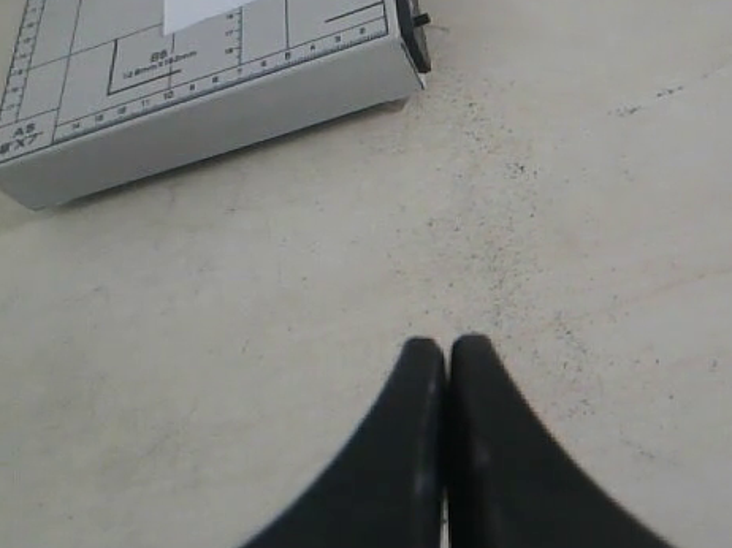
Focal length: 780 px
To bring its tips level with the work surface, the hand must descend 12 centimeters.
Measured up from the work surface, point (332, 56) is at 4 centimeters.
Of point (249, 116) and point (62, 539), point (62, 539) is lower.
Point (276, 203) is 0 centimeters above the work surface.
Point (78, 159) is 3 centimeters above the work surface.
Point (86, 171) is 2 centimeters above the work surface.
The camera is 23 centimeters above the work surface.
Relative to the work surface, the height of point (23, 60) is 4 centimeters.
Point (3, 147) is 4 centimeters above the work surface.
